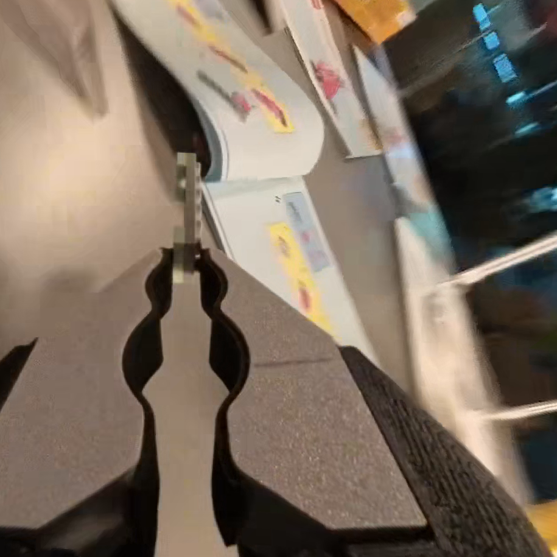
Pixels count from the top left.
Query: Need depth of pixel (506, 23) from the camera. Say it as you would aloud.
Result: three hundred sixty-nine centimetres
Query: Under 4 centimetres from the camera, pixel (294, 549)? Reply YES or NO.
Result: NO
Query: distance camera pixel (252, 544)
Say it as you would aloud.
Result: seven centimetres
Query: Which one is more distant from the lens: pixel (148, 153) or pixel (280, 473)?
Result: pixel (148, 153)
